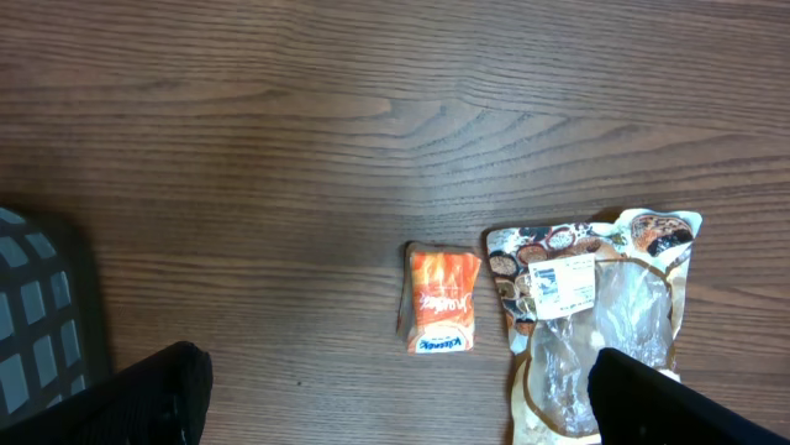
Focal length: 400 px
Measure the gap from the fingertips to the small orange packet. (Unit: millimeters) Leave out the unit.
184
